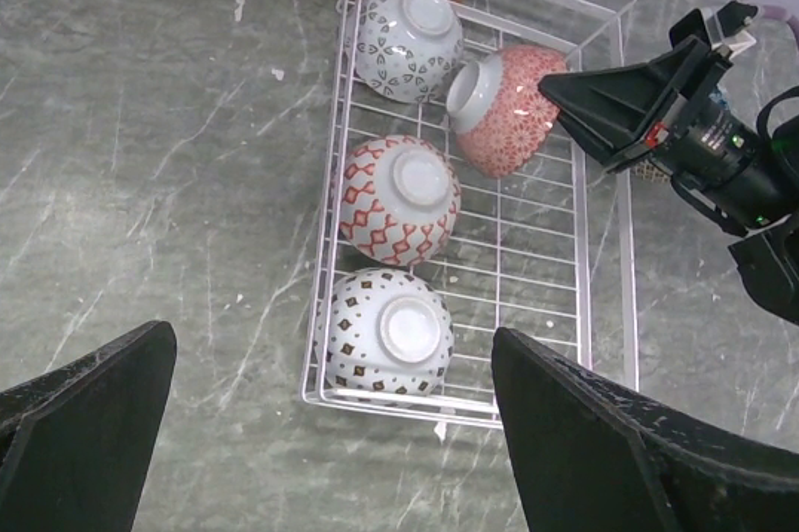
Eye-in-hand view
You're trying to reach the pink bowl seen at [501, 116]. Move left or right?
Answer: right
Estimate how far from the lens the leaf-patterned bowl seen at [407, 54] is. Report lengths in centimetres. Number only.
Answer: 50.0
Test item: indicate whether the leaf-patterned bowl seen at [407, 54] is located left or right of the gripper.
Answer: right
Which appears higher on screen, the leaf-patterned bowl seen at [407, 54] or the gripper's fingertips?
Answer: the leaf-patterned bowl seen at [407, 54]
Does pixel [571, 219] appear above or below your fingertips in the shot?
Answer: above
